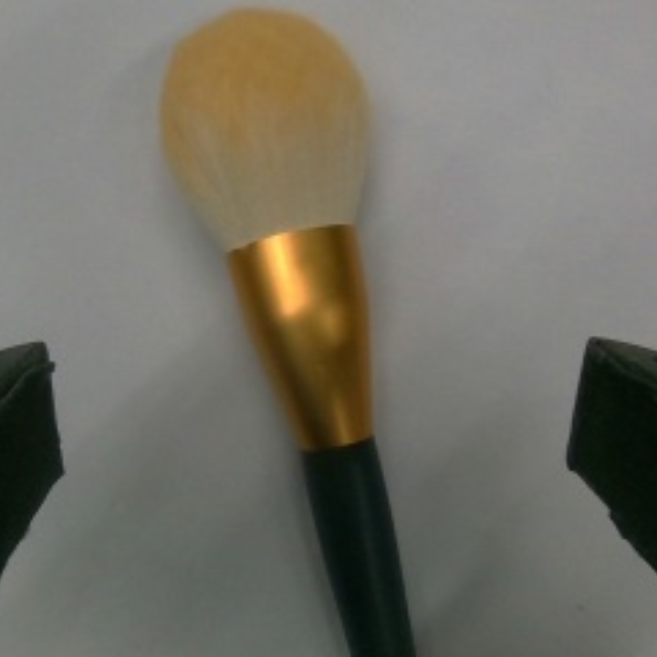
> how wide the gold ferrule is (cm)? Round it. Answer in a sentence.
I'd estimate 2 centimetres.
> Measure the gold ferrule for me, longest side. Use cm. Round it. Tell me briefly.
Approximately 5 centimetres.
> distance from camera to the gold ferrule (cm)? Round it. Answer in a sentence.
It's roughly 12 centimetres from the lens.
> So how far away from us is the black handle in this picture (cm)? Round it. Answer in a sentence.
It's 12 centimetres away.
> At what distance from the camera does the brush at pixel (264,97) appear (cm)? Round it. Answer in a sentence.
The camera is 12 centimetres from the brush at pixel (264,97).
